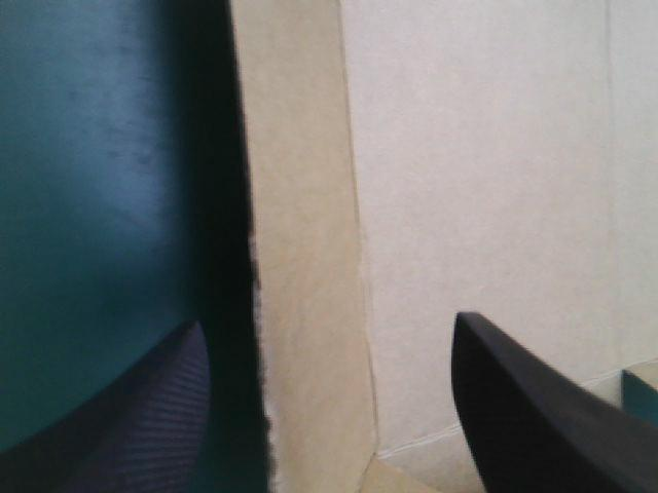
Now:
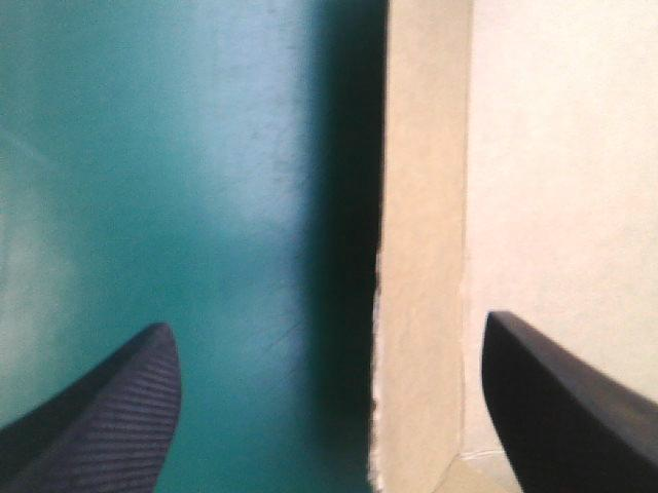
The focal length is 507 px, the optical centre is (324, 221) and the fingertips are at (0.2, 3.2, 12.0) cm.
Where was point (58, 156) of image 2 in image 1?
out of view
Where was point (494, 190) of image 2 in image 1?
[386, 159]
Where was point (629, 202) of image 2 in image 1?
[523, 167]
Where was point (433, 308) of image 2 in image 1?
[330, 296]
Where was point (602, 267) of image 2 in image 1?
[504, 237]
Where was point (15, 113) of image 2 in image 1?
out of view
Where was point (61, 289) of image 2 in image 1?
out of view
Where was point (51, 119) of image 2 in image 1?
out of view
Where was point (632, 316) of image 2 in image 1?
[537, 286]
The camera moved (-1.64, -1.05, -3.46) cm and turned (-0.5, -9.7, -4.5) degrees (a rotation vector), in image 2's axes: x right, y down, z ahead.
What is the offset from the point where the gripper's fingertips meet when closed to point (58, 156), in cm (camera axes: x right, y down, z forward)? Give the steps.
Same point in image 1: out of view, so can't triangulate
Depth: about 21.7 cm
Right of the camera = (x - centre x) * depth / focal length = (58 - 324) * 21.7 / 507 = -11.4 cm
Down from the camera = (y - centre y) * depth / focal length = (156 - 221) * 21.7 / 507 = -2.8 cm
From the fingertips = (right, down, depth) - fingertips = (-11.4, -2.8, 21.7) - (0.2, 3.2, 12.0) = (-11.6, -6.0, 9.7) cm
Is that point where the fingertips would close? no
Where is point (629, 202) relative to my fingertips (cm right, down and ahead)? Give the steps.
Same point in image 1: (523, 167)
Lens distortion: small
Corrected for the turn = (523, 167) rotated by (0.5, 9.7, 4.5) degrees = (635, 178)
Parallax in y = 178 - 202 = -24 px
Pixels from centre = 178 - 221 = -43 px
Depth = (focal length * move down - pixels from centre * move ahead) / parallax = (507 * (-1.05) - (-43) * (-3.46)) / (-24) = (-532.35 - 148.78) / (-24) = -681.13 / (-24) = 28.4 cm
Right of the camera: about 16.8 cm
Down from the camera: about -1.0 cm
From the fingertips = (right, down, depth) - fingertips = (16.8, -1.0, 28.4) - (0.2, 3.2, 12.0) = (16.6, -4.2, 16.4) cm
Is that point where the fingertips would close? no
